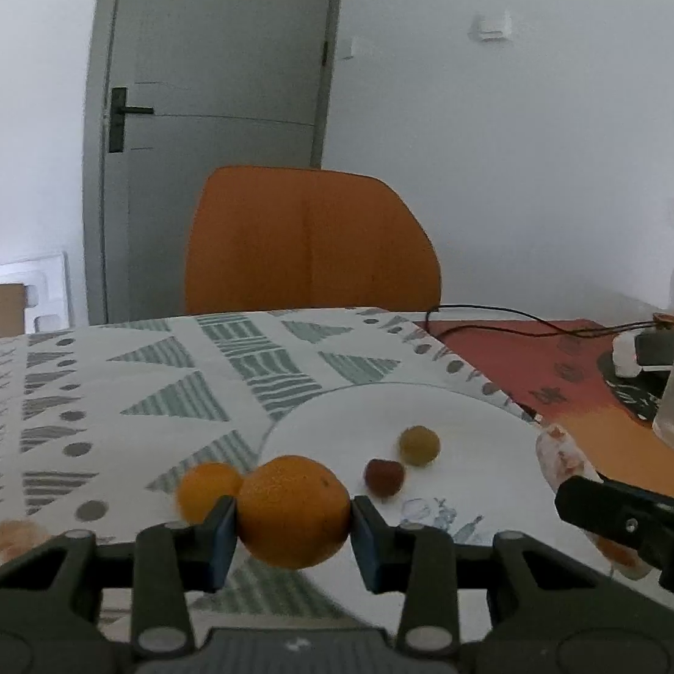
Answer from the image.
Query: If the only one of the orange located at (x=292, y=504) and the brown fruit located at (x=384, y=477) left unmoved is the one nearest the lens, is the brown fruit located at (x=384, y=477) left unmoved?
Result: No
Query: Which side should I shove the white plate located at (x=485, y=485) from, left or right, so it slides out of the frame across the closer side edge?
Result: Left
